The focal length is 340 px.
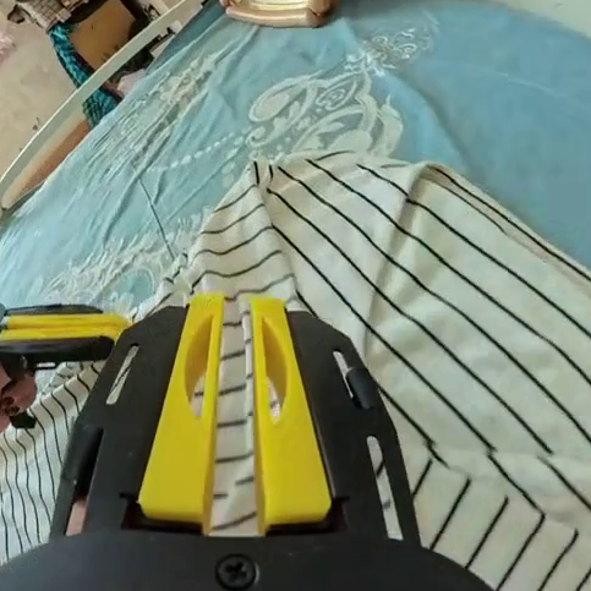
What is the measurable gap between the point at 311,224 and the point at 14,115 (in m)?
3.748

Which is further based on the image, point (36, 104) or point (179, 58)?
point (36, 104)

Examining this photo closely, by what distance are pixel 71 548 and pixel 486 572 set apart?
276 mm

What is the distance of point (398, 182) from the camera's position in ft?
1.076

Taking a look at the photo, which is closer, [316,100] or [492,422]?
[492,422]

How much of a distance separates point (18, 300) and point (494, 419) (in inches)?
34.28

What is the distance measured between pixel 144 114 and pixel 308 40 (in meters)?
0.439

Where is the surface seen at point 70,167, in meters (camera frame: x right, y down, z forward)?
(-0.647, -0.392, 0.825)

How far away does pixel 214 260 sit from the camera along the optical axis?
0.393m

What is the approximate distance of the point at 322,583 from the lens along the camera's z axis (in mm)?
43

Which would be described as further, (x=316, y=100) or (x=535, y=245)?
(x=316, y=100)

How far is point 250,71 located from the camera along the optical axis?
608mm

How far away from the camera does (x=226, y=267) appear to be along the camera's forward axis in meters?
0.385

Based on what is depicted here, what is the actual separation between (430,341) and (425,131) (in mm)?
248

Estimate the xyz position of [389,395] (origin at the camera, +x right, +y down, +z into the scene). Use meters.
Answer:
(0.076, 0.078, 0.261)

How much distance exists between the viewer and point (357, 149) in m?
0.400

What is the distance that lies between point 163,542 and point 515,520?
269 mm

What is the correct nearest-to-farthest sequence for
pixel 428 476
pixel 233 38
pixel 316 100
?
pixel 428 476 < pixel 316 100 < pixel 233 38

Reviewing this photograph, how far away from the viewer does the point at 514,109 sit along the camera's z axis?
0.329m

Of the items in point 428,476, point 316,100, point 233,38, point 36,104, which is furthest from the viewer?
point 36,104

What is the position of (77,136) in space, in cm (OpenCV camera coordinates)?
(-212.8, -165.4, 278.4)

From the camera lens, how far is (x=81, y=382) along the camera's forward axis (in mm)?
395

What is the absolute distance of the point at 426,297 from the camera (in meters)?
0.292
